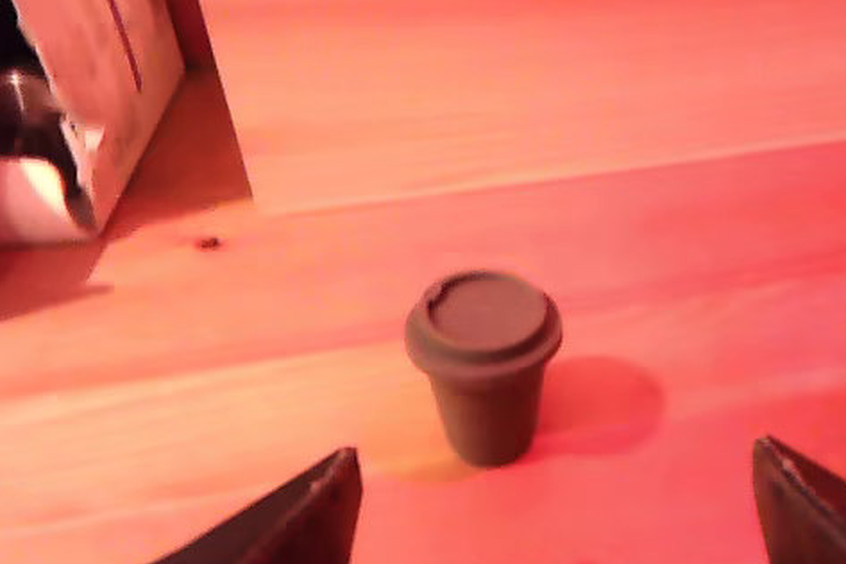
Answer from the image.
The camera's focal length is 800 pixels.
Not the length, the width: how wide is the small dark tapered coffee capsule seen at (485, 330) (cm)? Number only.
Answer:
3.2
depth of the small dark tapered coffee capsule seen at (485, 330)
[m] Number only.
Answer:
0.171
